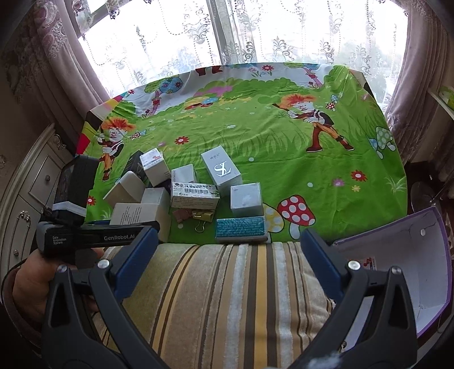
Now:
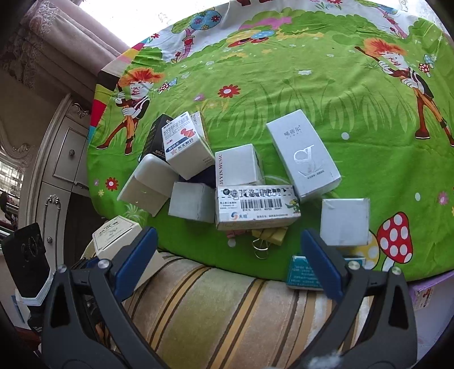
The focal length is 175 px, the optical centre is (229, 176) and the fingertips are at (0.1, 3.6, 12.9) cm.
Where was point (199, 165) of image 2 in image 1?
[162, 177]
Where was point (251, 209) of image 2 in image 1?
[190, 192]
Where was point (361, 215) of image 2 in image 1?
[254, 191]
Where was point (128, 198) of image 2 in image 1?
[111, 199]
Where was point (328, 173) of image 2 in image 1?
[233, 173]
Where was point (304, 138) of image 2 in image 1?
[221, 159]
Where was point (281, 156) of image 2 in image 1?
[209, 172]
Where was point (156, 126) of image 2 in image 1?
[133, 157]
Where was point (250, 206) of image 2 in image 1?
[189, 191]
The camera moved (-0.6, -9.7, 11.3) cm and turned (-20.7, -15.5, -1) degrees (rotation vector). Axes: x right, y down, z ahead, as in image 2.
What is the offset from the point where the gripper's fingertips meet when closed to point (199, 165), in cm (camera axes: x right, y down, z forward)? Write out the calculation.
Same point in image 1: (162, 177)
Lens distortion: small
With the camera's turn undone = (162, 177) rotated by (20.7, 15.5, 1) degrees = (211, 112)
Disparity in y = 112 − 165 = -53 px
Pixels from centre = 112 − 176 = -64 px
Depth = (focal length × move down − pixels from centre × move ahead) ÷ disparity = (175 × (-9.7) − (-64) × 11.3) ÷ (-53) = (-1697.5 − (-723.2)) ÷ (-53) = -974.3 ÷ (-53) = 18.4 cm
Right of the camera = (x − centre x) × depth ÷ focal length = (199 − 229) × 18.4 ÷ 175 = -3.2 cm
Down from the camera = (y − centre y) × depth ÷ focal length = (165 − 176) × 18.4 ÷ 175 = -1.2 cm
Offset = (right, down, depth) − fingertips = (-3.2, -1.2, 18.4) − (0.1, 3.6, 12.9) = (-3.3, -4.8, 5.5) cm
Is that point where the fingertips would close? no
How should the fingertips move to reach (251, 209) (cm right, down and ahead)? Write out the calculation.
Same point in image 1: (190, 192)
Lens distortion: small
With the camera's turn undone = (190, 192) rotated by (20.7, 15.5, 1) degrees = (238, 127)
Disparity in y = 127 − 209 = -82 px
Pixels from centre = 127 − 176 = -49 px
Depth = (focal length × move down − pixels from centre × move ahead) ÷ disparity = (175 × (-9.7) − (-49) × 11.3) ÷ (-82) = (-1697.5 − (-553.7)) ÷ (-82) = -1143.8 ÷ (-82) = 13.9 cm
Right of the camera = (x − centre x) × depth ÷ focal length = (251 − 229) × 13.9 ÷ 175 = 1.7 cm
Down from the camera = (y − centre y) × depth ÷ focal length = (209 − 176) × 13.9 ÷ 175 = 2.6 cm
Offset = (right, down, depth) − fingertips = (1.7, 2.6, 13.9) − (0.1, 3.6, 12.9) = (1.6, -1.0, 1.0) cm
Is that point where the fingertips would close? maybe
